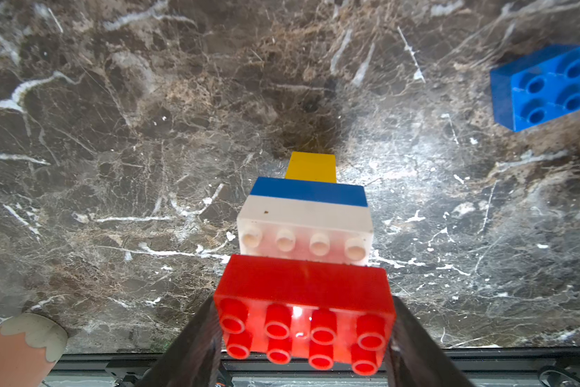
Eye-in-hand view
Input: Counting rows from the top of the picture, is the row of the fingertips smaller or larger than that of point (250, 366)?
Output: smaller
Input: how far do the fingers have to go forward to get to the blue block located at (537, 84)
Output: 7 cm
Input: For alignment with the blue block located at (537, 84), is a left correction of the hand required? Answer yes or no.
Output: no
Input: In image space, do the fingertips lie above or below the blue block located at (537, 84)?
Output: below
